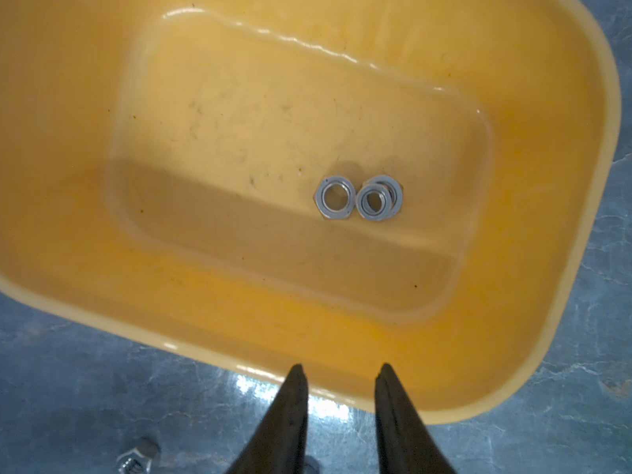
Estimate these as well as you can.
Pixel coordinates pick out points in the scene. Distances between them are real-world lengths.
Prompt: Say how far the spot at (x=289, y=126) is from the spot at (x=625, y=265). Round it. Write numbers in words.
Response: Twenty-two centimetres.

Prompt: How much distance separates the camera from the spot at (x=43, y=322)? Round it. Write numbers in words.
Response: Eighteen centimetres.

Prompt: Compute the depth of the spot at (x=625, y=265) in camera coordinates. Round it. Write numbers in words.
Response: Fifteen centimetres.

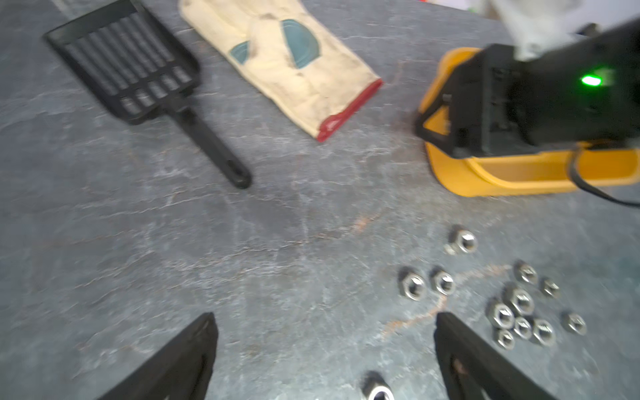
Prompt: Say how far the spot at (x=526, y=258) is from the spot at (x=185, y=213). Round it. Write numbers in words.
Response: Thirty-nine centimetres.

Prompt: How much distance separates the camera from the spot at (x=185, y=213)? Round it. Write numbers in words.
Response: Twenty-two centimetres.

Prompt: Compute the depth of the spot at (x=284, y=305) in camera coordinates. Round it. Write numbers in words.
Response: Twenty-one centimetres.

